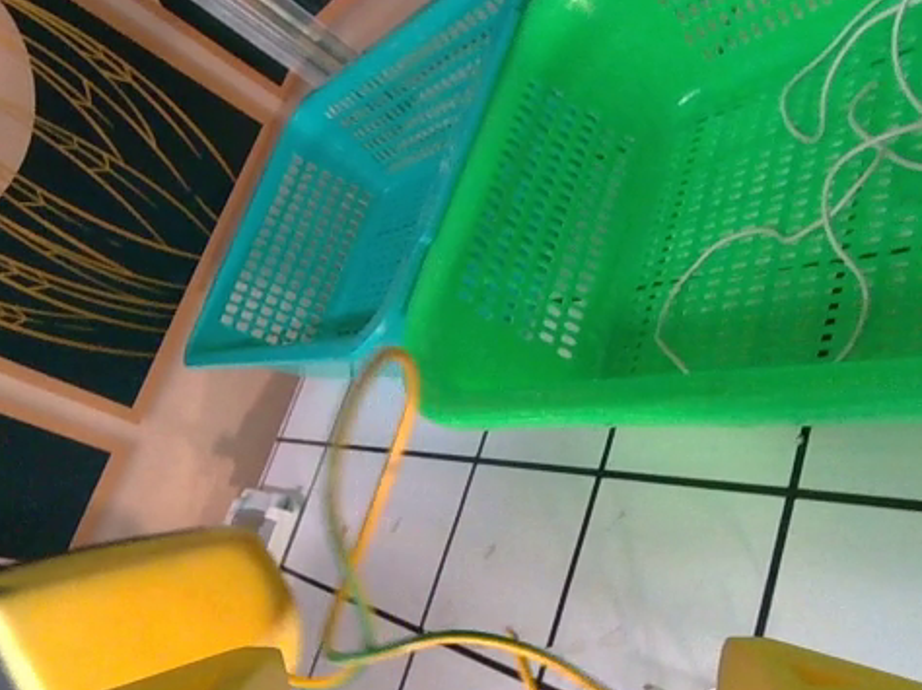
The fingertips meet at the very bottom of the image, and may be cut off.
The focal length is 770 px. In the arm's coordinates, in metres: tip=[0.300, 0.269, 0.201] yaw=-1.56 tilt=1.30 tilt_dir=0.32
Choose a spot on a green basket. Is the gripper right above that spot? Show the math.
Green basket: pixel (736, 385)
Spot straight below the gripper: below the picture
Gap right in the picture ≈ 0.001 m
Gap up in the picture ≈ 0.096 m
Picture right, in the arm's axes = (cos(yaw), sin(yaw)) = (cos(-1.56), sin(-1.56)) = (0.011, -1.000)
Picture up, in the arm's axes = (-sin(yaw), cos(yaw)) = (1.000, 0.011)
Move = gap right · picture right + gap up · picture up = 0.001 · (0.011, -1.000) + 0.096 · (1.000, 0.011) = (0.096, 0.000) m
New position = tip + move = (0.300, 0.269) + (0.096, 0.000) = (0.396, 0.269) m
Distance to move = √(0.096² + 0.000²) = 0.096 m
Lined up (within 0.02 m)? 0.096 ≥ 0.02, so no
